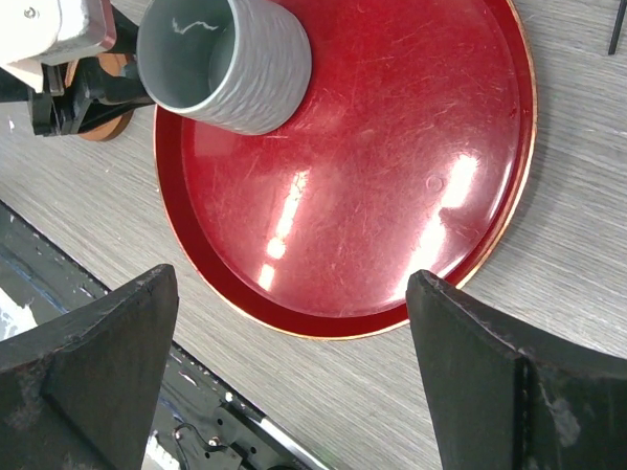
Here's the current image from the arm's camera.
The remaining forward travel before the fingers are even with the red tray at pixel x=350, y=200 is 0.148m.
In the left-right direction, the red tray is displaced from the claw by 0.040m to the right.
